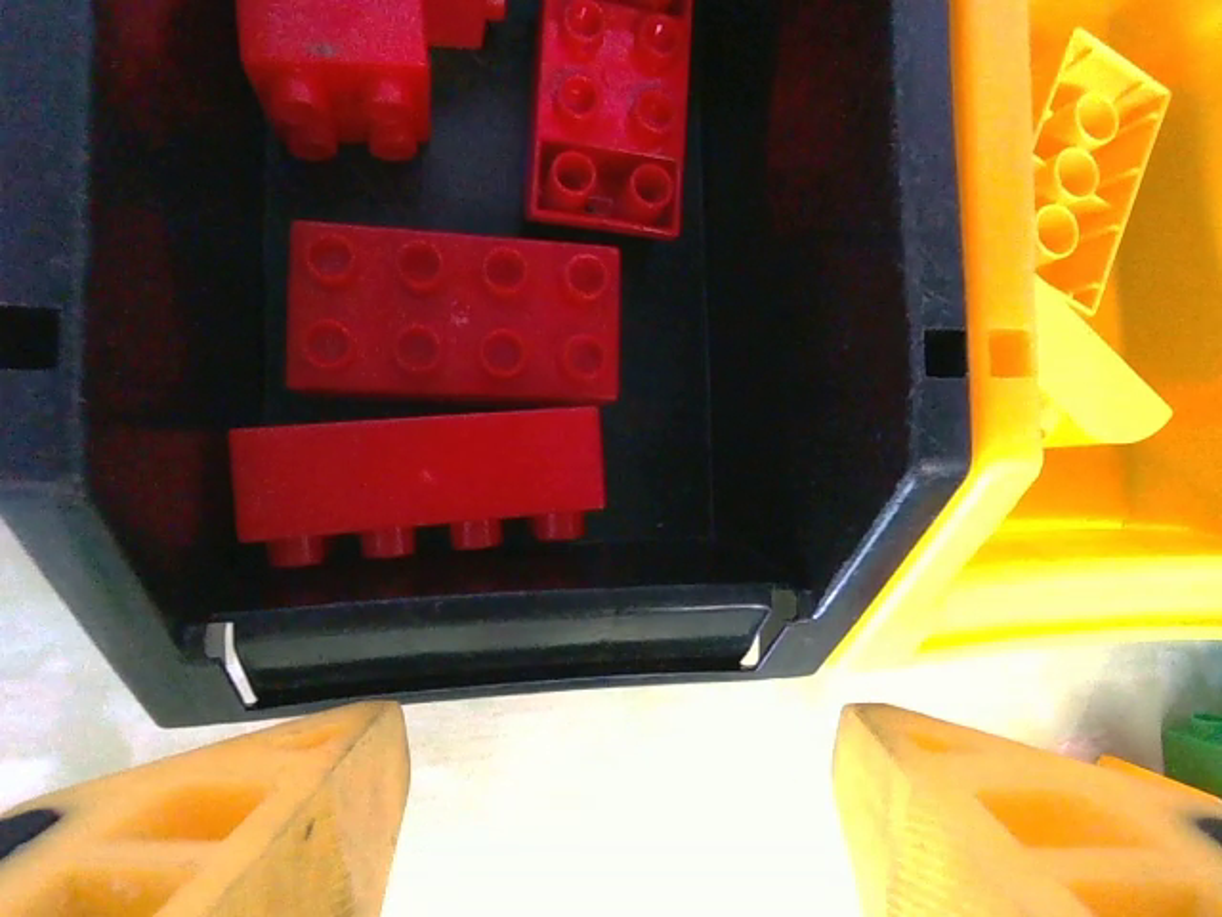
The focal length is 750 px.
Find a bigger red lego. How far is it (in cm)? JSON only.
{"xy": [613, 58], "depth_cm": 15.4}
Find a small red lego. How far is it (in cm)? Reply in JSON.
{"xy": [371, 478], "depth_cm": 13.0}
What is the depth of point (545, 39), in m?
0.151
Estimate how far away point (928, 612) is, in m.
0.136
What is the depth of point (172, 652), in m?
0.107
